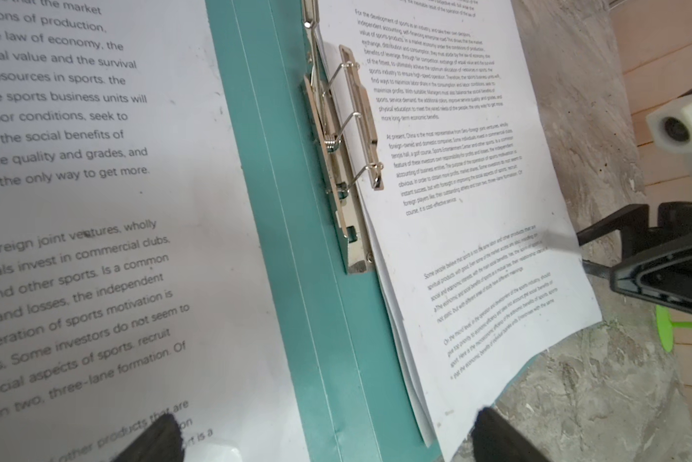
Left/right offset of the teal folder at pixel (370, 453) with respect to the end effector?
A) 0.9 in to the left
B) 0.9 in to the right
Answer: B
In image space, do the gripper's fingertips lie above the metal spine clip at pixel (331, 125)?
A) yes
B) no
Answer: B
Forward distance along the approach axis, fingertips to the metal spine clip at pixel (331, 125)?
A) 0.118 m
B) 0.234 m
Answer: A
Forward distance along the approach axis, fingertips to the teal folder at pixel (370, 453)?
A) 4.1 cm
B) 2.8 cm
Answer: A
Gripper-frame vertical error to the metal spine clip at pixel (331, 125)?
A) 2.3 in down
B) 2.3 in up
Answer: B
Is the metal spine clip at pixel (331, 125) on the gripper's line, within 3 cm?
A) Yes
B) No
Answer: B
